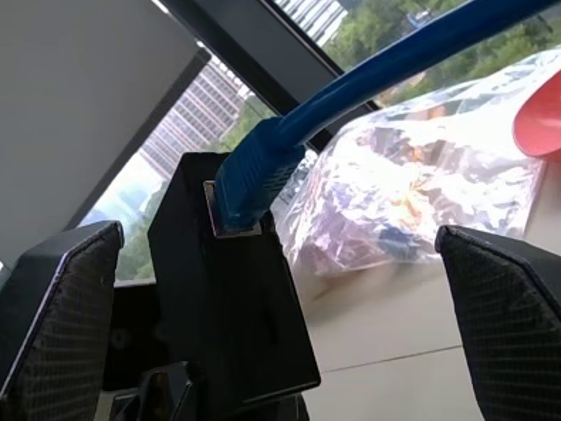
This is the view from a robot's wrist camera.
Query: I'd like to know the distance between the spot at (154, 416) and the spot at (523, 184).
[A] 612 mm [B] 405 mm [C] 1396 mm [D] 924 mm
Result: B
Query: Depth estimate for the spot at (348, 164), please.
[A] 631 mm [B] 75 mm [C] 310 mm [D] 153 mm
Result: A
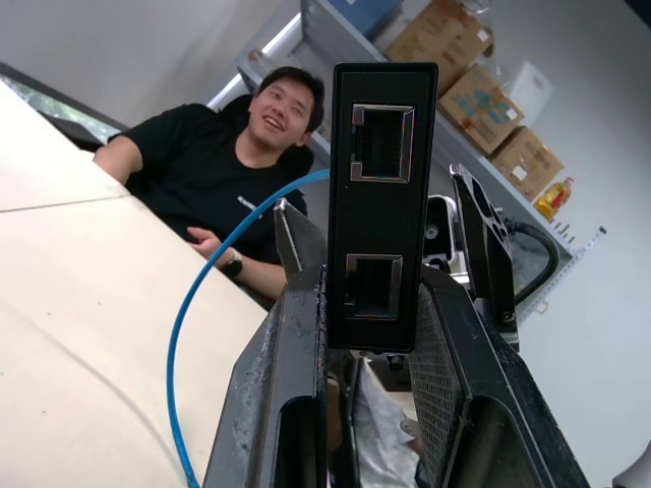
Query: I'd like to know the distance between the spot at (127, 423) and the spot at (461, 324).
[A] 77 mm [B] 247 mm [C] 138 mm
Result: B
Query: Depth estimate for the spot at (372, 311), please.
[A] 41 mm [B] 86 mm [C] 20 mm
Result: B
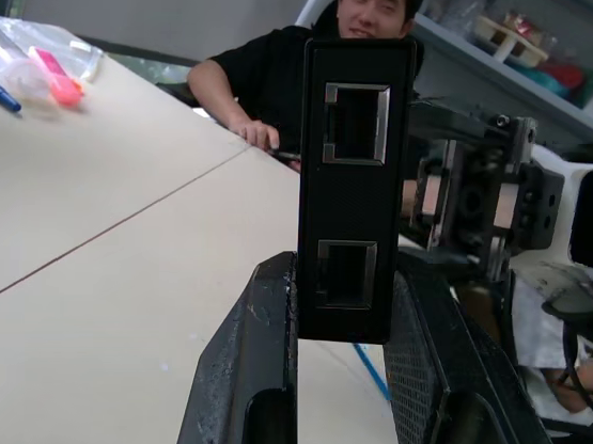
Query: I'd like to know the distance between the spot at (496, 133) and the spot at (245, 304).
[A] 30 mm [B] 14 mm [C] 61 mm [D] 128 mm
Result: D
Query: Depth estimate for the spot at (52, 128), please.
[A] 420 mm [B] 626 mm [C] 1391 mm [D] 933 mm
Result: A
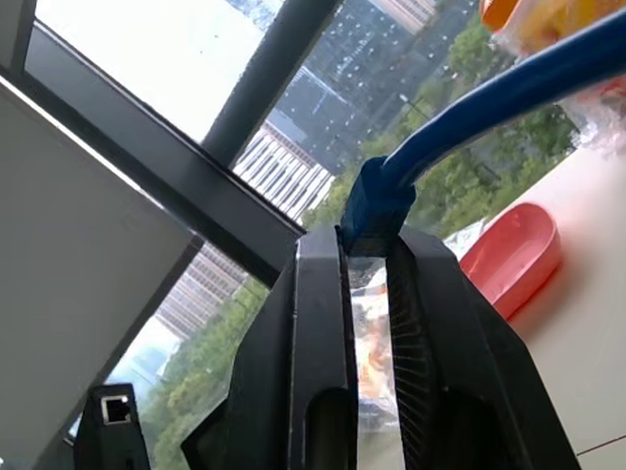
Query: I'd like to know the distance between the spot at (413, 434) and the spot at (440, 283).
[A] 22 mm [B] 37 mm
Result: A
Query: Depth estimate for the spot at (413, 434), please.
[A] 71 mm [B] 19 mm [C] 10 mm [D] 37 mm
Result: A
